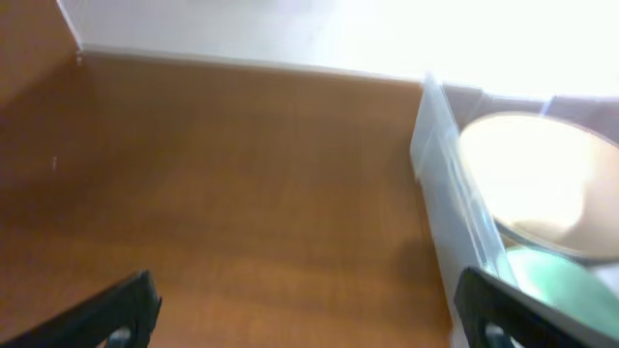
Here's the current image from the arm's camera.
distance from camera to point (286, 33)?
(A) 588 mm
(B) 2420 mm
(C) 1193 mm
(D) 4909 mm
(A)

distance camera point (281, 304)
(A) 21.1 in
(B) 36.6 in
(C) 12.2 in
(C)

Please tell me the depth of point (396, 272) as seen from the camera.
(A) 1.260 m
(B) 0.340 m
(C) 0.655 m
(B)

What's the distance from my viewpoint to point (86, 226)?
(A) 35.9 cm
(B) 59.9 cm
(A)

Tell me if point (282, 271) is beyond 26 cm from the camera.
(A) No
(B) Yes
(B)

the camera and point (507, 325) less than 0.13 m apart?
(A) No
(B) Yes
(B)

